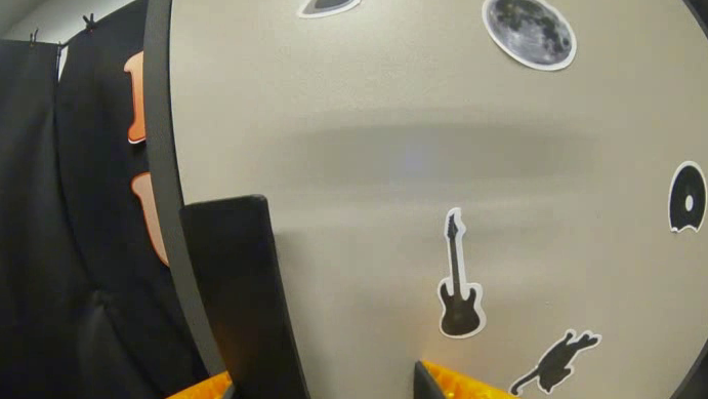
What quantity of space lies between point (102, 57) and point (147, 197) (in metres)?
0.528

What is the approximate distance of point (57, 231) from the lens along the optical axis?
2.068 ft

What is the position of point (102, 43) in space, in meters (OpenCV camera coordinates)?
(-0.713, -0.557, 0.670)

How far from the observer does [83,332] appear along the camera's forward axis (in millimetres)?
599

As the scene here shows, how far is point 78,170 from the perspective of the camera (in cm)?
67.2

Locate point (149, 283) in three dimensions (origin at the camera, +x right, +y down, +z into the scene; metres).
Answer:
(-0.492, 0.222, 0.675)

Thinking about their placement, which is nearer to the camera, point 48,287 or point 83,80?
point 48,287

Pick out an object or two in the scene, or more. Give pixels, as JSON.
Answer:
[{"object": "shoe cabinet door", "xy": [426, 157]}, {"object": "black handle", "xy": [252, 321]}]

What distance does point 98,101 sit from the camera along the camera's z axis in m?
0.667

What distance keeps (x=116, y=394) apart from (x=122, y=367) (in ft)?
0.329

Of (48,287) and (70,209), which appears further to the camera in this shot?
(70,209)

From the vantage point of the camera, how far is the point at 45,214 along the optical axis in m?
0.610

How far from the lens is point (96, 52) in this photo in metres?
0.672

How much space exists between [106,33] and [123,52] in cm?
17.8

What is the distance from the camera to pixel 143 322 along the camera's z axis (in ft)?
2.251

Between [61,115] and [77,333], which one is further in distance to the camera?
[61,115]

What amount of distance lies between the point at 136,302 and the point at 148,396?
0.347 m

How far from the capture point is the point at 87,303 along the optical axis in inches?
25.29
